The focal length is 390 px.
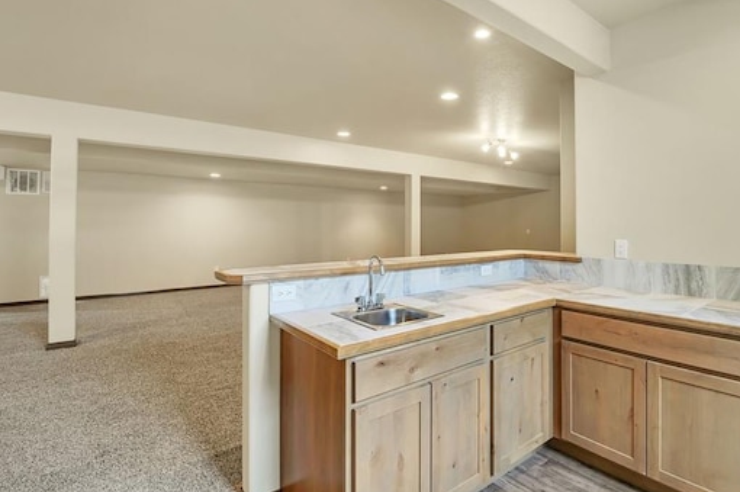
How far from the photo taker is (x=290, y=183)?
8872 mm

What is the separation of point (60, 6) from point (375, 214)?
843 cm

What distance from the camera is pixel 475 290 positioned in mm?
2449

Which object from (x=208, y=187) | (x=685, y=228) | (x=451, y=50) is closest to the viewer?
(x=685, y=228)

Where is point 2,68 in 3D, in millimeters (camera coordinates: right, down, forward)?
(-2938, -1433, 3420)

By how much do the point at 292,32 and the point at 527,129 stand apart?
347cm

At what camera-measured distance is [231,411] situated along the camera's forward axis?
290 cm

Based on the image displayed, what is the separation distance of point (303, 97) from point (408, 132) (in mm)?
1759

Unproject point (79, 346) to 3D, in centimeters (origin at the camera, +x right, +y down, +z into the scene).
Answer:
(-308, 106, 454)

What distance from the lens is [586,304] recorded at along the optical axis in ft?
6.59

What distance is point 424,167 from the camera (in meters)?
6.73

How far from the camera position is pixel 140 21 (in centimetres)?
256

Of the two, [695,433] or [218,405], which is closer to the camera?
[695,433]

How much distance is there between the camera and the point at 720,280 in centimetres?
200

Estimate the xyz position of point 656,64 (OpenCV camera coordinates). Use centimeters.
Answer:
(175, -111, 220)

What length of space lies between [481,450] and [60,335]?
4543 mm

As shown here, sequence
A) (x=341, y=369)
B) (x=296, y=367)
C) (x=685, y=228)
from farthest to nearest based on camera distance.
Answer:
(x=685, y=228)
(x=296, y=367)
(x=341, y=369)

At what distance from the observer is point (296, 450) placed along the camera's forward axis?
1745mm

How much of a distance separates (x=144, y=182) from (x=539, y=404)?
794cm

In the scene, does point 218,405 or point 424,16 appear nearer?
point 424,16

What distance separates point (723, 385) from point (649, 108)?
1.63 m

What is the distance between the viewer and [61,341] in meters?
4.44

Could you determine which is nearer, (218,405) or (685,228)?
(685,228)
